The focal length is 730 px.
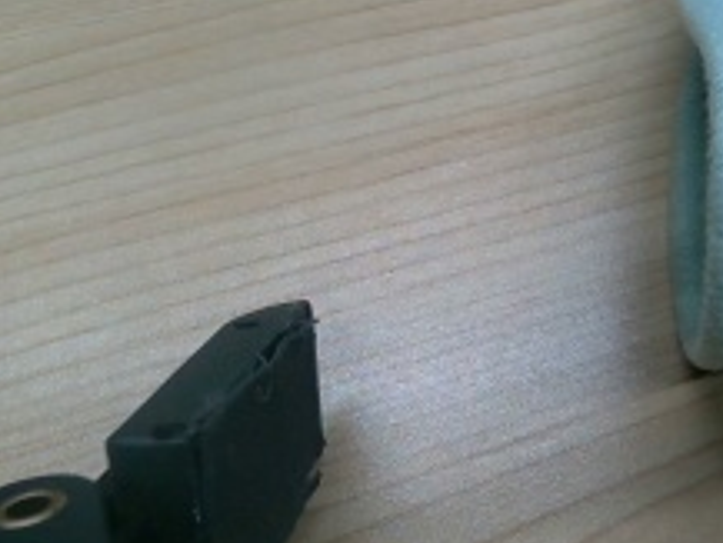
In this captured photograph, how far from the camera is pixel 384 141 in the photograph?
0.446ft

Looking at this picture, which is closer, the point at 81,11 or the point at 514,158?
the point at 514,158

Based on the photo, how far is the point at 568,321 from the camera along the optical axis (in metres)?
0.11

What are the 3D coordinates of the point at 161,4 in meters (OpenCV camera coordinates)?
(-0.041, -0.056, 0.164)

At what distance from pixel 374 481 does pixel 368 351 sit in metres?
0.02

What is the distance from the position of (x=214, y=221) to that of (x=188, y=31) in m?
0.05

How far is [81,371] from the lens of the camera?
0.12 m

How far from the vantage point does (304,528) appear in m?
0.10

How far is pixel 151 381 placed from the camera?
117 millimetres

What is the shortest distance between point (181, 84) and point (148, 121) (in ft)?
0.03

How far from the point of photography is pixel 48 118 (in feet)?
0.49

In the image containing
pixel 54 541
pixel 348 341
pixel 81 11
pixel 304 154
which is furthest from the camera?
pixel 81 11

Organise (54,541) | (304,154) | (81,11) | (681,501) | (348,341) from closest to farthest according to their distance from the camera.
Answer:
(54,541), (681,501), (348,341), (304,154), (81,11)

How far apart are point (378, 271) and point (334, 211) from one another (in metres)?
0.01

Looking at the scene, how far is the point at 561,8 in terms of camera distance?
5.88 inches

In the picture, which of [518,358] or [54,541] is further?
[518,358]

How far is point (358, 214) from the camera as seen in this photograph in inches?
5.03

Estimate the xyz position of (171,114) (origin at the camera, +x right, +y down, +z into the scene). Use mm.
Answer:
(-35, -29, 146)

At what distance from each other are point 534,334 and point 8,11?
0.431 ft

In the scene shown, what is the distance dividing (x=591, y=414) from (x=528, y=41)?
0.263 feet

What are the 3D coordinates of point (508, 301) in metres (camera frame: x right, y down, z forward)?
(0.024, 0.005, 0.114)

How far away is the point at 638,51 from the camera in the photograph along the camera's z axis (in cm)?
14.0
